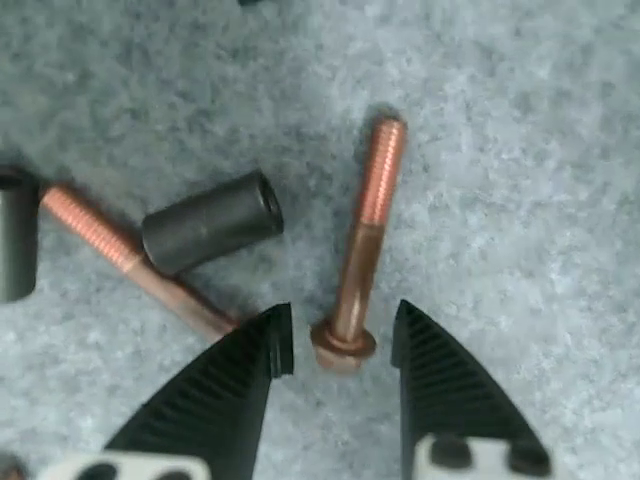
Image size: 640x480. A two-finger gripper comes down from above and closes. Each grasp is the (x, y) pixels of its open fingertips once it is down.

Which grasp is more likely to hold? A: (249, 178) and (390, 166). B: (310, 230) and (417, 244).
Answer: B

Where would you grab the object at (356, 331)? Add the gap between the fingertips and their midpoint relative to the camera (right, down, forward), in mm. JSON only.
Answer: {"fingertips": [[308, 233], [415, 258]], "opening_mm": 33, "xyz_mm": [13, 2, 134]}

